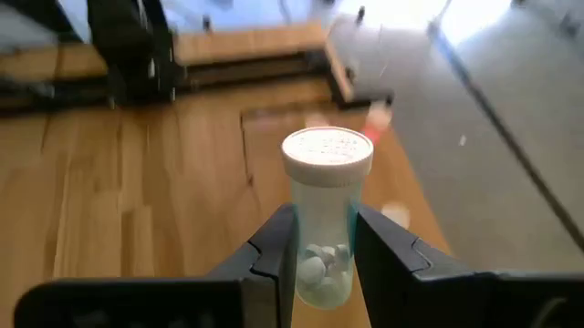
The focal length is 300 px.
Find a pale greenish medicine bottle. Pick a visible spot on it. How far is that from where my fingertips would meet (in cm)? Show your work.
Where the fingertips would meet: at (326, 214), depth ~ 10.9 cm
Pale greenish medicine bottle: at (327, 151), depth ~ 8.5 cm
Ahead = object depth - fingertip depth = 8.5 - 10.9 = -2.4 cm
Right of the fingertips ~ -0.2 cm
Down from the fingertips ~ -2.2 cm
Straight-line distance = sqrt(ahead**2 + right**2 + down**2) = sqrt((-2.4)**2 + (-0.2)**2 + (-2.2)**2) = 3.3 cm
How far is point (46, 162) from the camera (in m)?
0.489
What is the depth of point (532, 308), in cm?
3.6
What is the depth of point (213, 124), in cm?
56.0
